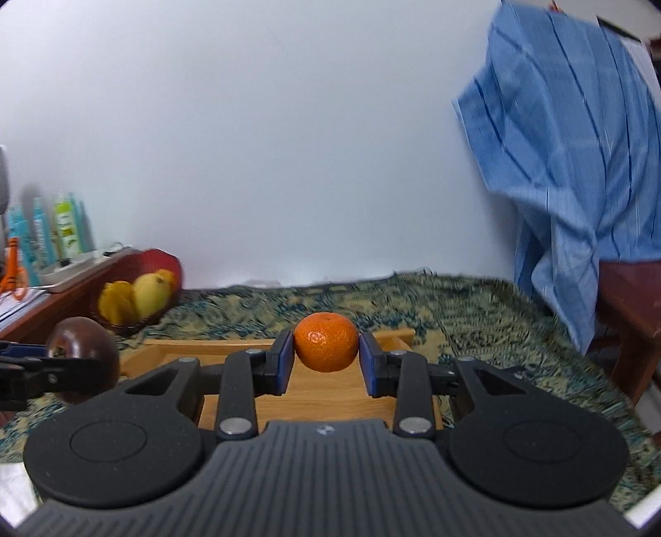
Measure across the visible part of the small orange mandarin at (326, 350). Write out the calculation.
Actual span ~ 2.8 cm
Edges: (326, 312), (326, 372)
Span in pixels = 372 - 312 = 60 px
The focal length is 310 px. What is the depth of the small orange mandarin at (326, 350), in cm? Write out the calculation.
Depth = focal length * actual span / span in pixels = 310 * 2.8 / 60 = 14.5 cm
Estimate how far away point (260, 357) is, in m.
0.103
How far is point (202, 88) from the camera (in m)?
0.604
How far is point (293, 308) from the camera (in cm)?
52.1
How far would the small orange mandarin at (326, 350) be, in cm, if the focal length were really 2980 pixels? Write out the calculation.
Depth = focal length * actual span / span in pixels = 2980 * 2.8 / 60 = 139.1 cm
